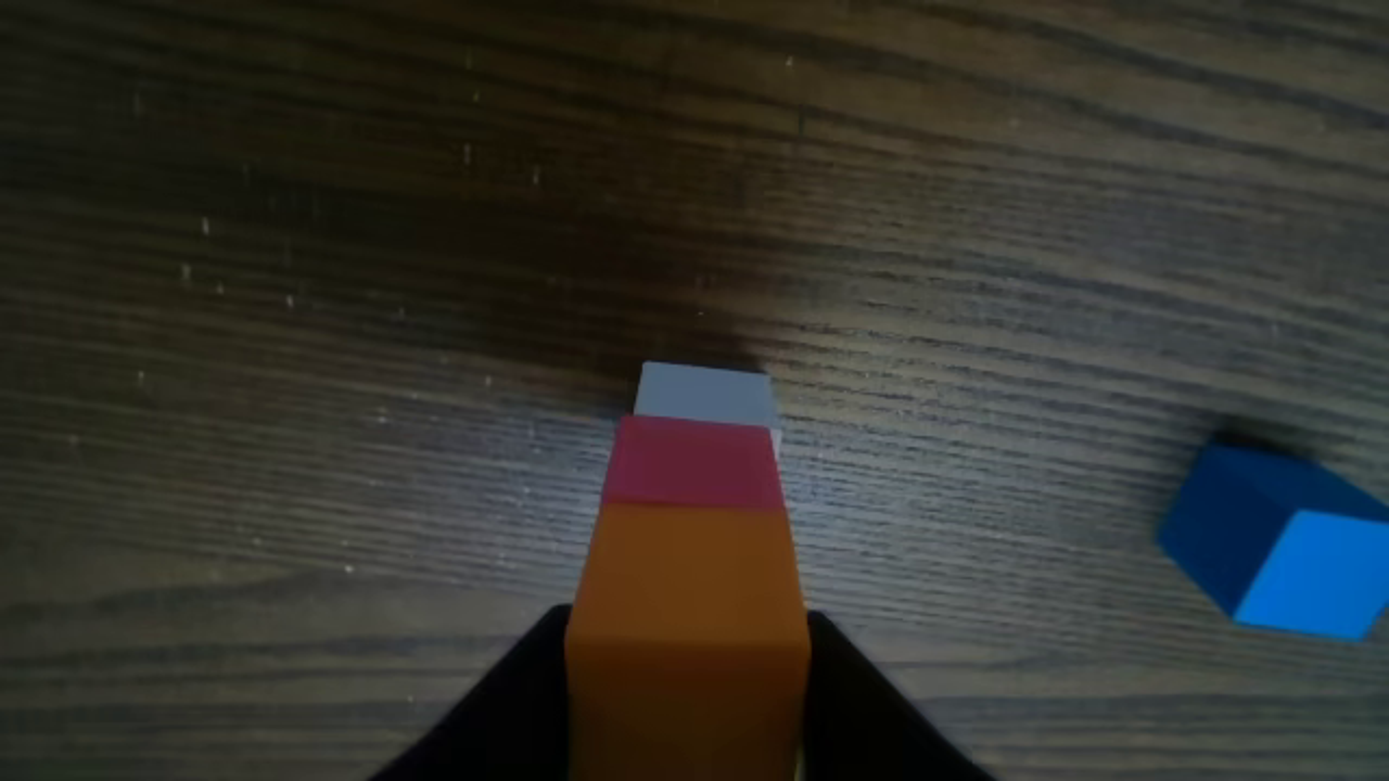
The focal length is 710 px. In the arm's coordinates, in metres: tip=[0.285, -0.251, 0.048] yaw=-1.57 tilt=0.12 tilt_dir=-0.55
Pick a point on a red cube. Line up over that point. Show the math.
Red cube: at (695, 465)
Spot straight below the gripper: (680, 652)
Offset right in the picture ≈ 0.002 m
Offset up in the picture ≈ 0.019 m
Picture right, in the arm's axes = (cos(yaw), sin(yaw)) = (cos(-1.57), sin(-1.57)) = (0.001, -1.000)
Picture up, in the arm's axes = (-sin(yaw), cos(yaw)) = (1.000, 0.001)
Move = offset right × picture right + offset up × picture up = 0.002 × (0.001, -1.000) + 0.019 × (1.000, 0.001) = (0.019, -0.002) m
Target = tip + move = (0.285, -0.251) + (0.019, -0.002) = (0.304, -0.253) m
Length of the move = √(0.019² + (-0.002)²) = 0.019 m
Lined up before the move (within 0.02 m)? 0.019 < 0.02, so yes
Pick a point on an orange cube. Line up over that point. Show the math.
Orange cube: at (689, 584)
Spot straight below the gripper: (680, 652)
Offset right in the picture ≈ 0.001 m
Offset up in the picture ≈ 0.017 m
Picture right, in the arm's axes = (cos(yaw), sin(yaw)) = (cos(-1.57), sin(-1.57)) = (0.001, -1.000)
Picture up, in the arm's axes = (-sin(yaw), cos(yaw)) = (1.000, 0.001)
Move = offset right × picture right + offset up × picture up = 0.001 × (0.001, -1.000) + 0.017 × (1.000, 0.001) = (0.017, -0.001) m
Target = tip + move = (0.285, -0.251) + (0.017, -0.001) = (0.302, -0.252) m
Length of the move = √(0.017² + (-0.001)²) = 0.017 m
Lined up before the move (within 0.02 m)? 0.017 < 0.02, so yes
